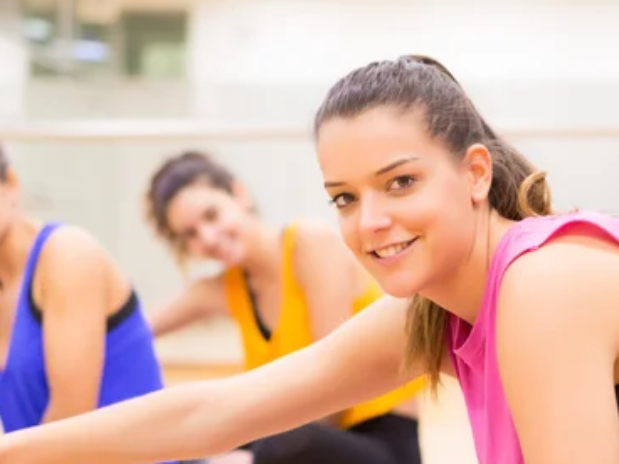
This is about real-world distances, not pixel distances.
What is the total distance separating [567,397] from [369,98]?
0.29m

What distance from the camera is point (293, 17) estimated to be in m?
8.87

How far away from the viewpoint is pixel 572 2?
28.2 feet

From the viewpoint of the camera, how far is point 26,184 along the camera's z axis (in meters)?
6.63

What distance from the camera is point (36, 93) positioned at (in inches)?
332

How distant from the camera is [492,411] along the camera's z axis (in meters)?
1.06

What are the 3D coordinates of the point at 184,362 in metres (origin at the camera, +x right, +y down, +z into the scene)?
(-0.55, 0.57, 5.28)

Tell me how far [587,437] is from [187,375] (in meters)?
4.26

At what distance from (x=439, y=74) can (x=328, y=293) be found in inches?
53.6

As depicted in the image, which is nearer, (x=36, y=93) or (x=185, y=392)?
(x=185, y=392)

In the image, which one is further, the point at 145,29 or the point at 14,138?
the point at 145,29

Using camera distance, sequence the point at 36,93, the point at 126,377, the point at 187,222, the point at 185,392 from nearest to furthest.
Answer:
the point at 185,392 → the point at 126,377 → the point at 187,222 → the point at 36,93

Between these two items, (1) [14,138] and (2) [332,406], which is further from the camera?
(1) [14,138]

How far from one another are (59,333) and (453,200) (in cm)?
96

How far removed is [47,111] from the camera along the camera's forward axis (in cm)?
852

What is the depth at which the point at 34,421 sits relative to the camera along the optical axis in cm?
194

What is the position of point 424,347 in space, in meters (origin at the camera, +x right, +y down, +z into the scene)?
(0.11, 0.11, 1.15)

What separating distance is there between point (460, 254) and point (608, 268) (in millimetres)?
133

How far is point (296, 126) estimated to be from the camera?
3.54 meters

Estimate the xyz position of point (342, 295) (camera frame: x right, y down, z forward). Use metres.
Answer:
(0.06, 0.13, 2.40)

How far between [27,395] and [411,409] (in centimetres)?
92

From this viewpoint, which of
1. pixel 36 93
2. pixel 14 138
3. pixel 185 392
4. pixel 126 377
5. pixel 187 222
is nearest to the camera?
pixel 185 392

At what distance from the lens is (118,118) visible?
28.7 feet
